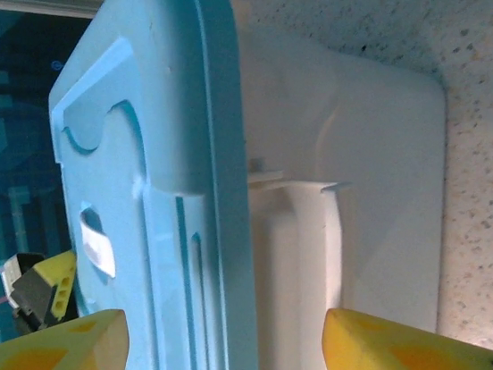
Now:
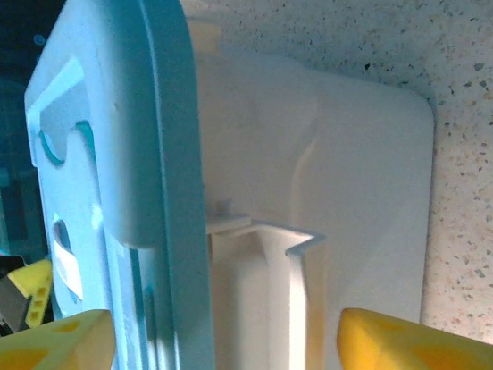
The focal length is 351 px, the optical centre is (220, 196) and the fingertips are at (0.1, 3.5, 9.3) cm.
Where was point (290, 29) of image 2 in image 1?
[291, 25]
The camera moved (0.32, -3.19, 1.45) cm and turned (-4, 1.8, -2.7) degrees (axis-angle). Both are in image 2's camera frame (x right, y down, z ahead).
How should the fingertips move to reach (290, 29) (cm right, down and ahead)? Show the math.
Match in image 1: (291, 25)
Lens distortion: small
Without the rotation = (291, 25) rotated by (4, -1.8, 2.7) degrees = (291, -2)
Disparity in y = -2 - 29 = -31 px
Pixels from centre = -2 - 196 = -198 px
Depth = (focal length × move down - pixels from centre × move ahead) / disparity = (351 × (-3.19) - (-198) × 1.45) / (-31) = (-1119.69 - (-287.1)) / (-31) = -832.59 / (-31) = 26.9 cm
Right of the camera ≈ 5.5 cm
Down from the camera ≈ -13.0 cm
Offset = (right, down, depth) - fingertips = (5.5, -13.0, 26.9) - (0.1, 3.5, 9.3) = (5.4, -16.5, 17.6) cm
Between the fingers? no
